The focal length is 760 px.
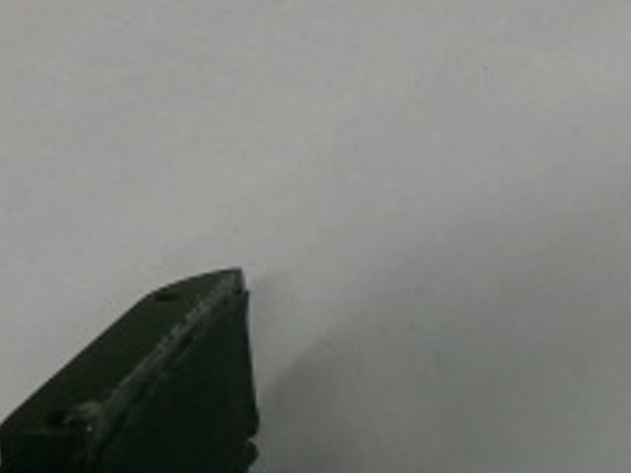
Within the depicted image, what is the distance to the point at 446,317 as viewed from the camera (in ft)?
0.376

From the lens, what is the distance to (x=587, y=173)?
0.122 metres

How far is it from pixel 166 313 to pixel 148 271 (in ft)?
0.139

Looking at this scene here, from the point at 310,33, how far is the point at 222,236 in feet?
0.147

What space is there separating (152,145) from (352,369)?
0.181 ft

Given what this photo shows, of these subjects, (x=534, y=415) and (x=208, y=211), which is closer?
(x=534, y=415)

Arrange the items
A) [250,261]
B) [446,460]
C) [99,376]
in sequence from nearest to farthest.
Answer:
[99,376] < [446,460] < [250,261]

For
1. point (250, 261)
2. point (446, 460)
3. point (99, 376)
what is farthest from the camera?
point (250, 261)

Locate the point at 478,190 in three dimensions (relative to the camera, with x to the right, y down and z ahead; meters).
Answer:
(0.027, -0.008, 0.124)

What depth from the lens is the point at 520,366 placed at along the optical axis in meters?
0.108

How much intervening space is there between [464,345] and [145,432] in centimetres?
5.3

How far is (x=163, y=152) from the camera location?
0.140 m

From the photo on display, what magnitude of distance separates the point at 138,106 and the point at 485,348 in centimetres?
7.7

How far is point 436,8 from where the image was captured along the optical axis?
0.146 meters

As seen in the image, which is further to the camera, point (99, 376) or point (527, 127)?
point (527, 127)

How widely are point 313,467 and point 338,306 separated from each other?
25mm

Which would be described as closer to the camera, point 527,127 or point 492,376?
point 492,376

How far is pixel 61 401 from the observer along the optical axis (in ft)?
0.234

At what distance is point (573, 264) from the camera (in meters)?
0.114

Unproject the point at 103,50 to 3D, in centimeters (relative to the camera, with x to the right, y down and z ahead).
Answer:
(-3.8, -3.4, 15.4)

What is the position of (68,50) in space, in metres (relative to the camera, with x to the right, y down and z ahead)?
(-0.044, -0.034, 0.155)

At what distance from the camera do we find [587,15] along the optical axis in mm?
139

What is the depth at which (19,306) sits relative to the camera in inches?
5.09
